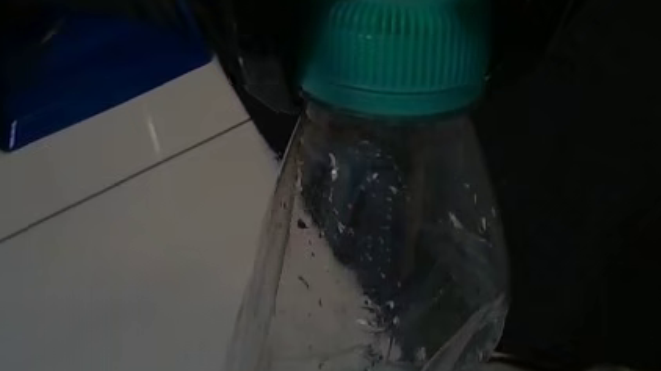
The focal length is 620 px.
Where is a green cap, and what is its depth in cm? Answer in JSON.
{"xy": [397, 33], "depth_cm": 7.6}
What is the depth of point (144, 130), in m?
0.721
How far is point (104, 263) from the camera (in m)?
0.637
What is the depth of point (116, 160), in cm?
70.1
